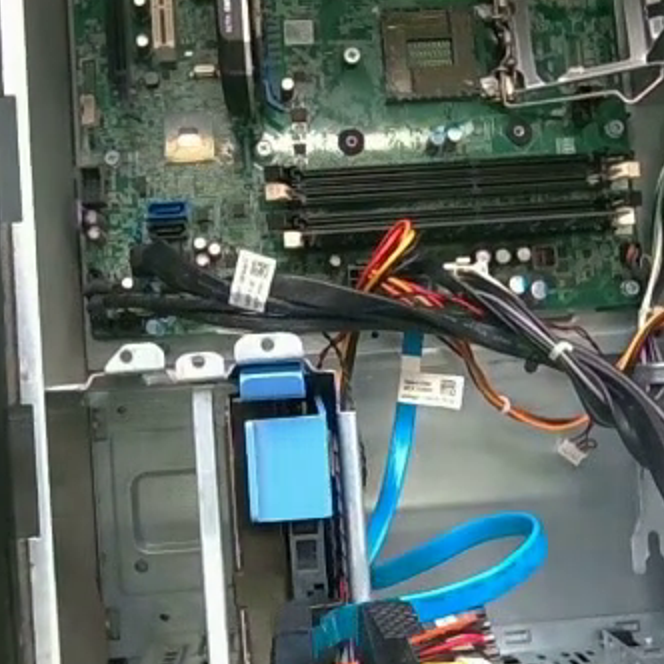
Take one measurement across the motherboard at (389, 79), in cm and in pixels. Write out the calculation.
Actual size ≈ 22.9 cm
Edges: (77, 79), (601, 79)
Apparent size = 601 − 77 = 524 px
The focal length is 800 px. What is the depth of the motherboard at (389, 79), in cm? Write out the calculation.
Depth = focal length × actual size ÷ apparent size = 800 × 22.9 ÷ 524 = 35.0 cm
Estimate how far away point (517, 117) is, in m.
0.352
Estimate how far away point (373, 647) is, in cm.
14.2
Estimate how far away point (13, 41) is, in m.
0.196
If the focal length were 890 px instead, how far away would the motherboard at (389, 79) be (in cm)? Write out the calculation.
Depth = focal length × actual size ÷ apparent size = 890 × 22.9 ÷ 524 = 38.9 cm
